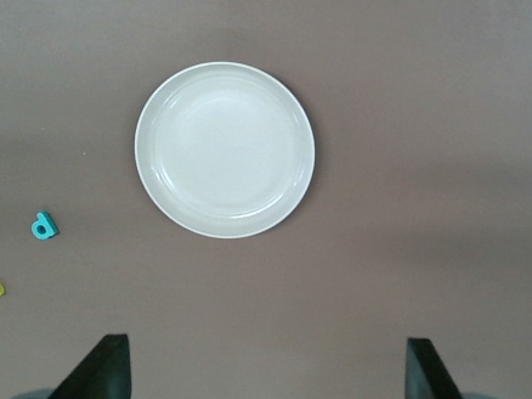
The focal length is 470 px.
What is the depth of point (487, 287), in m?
0.582
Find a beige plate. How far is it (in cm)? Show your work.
Position in the image: (226, 151)
Opposite edges: (134, 150), (315, 150)
Size in pixels = 315 − 134 = 181 px
Actual size ≈ 20.1 cm
Distance from the camera = focal length × actual size / size in pixels = 470 × 20.1 / 181 = 52.2 cm
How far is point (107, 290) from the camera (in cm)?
59.2
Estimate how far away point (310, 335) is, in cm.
60.3
